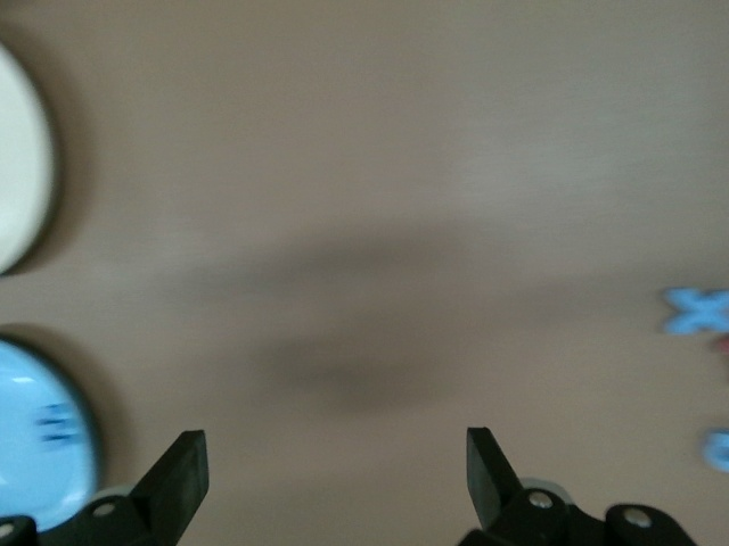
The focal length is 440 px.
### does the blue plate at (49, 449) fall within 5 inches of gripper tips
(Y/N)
N

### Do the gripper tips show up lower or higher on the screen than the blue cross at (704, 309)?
lower

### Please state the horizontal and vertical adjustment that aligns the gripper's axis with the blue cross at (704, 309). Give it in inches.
8.3 right, 1.1 up

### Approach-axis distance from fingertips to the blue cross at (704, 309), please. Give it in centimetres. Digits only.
9.6

